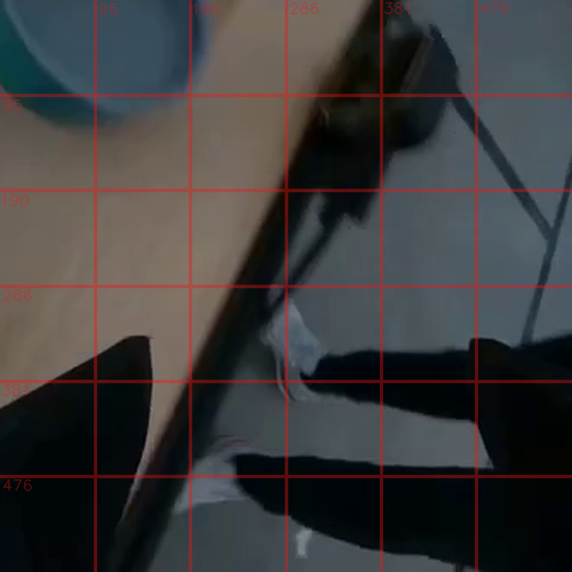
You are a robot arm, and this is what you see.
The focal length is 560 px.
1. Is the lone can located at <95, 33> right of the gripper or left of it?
It's left for the lone can located at <95, 33>.
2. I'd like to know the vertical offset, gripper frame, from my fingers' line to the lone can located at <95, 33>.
About 0.065 meters up.
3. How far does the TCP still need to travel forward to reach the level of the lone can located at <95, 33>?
I'd say 0.082 meters.
